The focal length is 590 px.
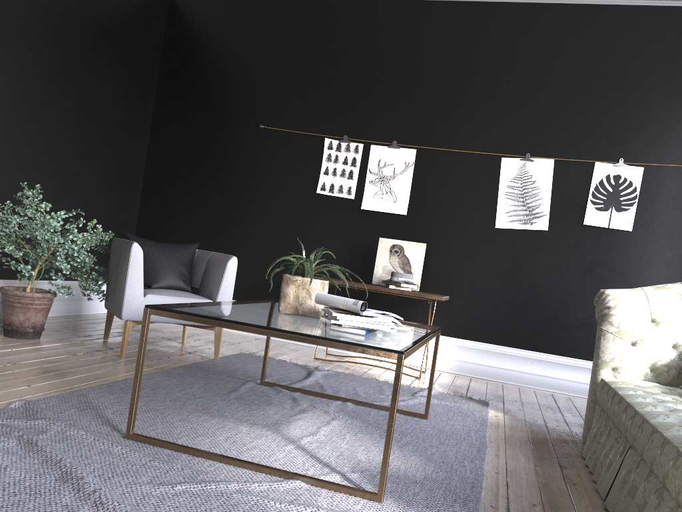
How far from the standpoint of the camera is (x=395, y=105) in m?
5.80

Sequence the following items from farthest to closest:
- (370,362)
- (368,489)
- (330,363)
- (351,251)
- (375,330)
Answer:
(351,251), (370,362), (330,363), (375,330), (368,489)

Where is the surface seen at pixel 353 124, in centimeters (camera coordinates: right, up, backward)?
(13, 143, -590)

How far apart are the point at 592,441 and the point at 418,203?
3.03 meters

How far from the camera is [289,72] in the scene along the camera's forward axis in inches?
240

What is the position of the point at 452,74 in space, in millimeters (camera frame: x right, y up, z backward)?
(1070, 1854, -5664)

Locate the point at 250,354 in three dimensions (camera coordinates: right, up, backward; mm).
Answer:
(-756, -724, -4949)

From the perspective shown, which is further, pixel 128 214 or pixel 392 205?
pixel 128 214

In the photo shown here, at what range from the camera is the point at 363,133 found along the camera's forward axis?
5.87 m

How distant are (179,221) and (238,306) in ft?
12.1

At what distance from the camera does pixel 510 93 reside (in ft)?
18.1

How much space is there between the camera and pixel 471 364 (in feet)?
18.0

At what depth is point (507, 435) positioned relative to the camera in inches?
136

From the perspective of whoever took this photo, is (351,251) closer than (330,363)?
No

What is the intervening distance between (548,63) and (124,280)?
4.16 meters

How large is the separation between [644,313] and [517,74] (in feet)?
9.51

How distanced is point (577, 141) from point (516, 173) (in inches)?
23.5

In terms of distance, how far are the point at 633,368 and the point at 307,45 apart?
439cm

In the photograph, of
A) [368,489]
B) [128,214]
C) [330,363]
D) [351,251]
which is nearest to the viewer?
[368,489]

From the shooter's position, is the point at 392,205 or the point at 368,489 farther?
the point at 392,205

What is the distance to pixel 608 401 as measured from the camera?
3048 millimetres

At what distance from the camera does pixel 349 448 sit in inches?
108

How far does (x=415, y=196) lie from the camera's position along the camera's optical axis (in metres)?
5.71
